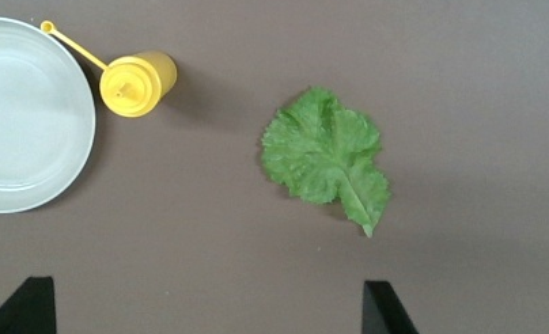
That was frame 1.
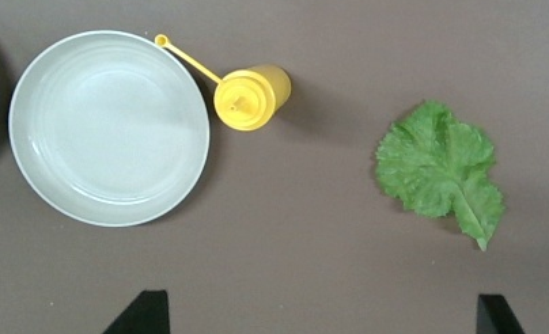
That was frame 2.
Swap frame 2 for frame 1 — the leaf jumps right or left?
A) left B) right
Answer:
A) left
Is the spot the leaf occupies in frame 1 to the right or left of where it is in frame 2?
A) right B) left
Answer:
B) left
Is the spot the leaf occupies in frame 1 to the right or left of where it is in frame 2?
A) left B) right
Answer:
A) left
